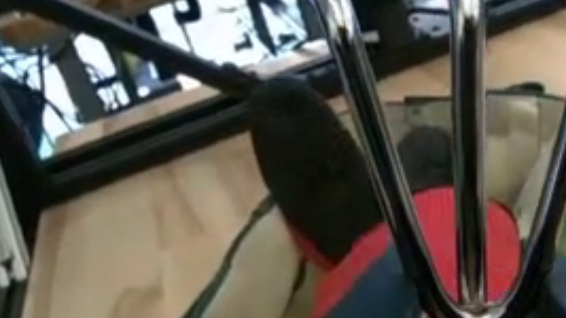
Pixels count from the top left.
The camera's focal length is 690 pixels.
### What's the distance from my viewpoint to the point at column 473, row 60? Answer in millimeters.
82

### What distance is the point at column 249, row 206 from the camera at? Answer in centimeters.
54.0

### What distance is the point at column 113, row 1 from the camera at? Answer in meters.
1.577

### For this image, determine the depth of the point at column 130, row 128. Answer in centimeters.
71.3

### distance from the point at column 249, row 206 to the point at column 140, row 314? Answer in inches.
4.6

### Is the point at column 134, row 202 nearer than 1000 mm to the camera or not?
yep

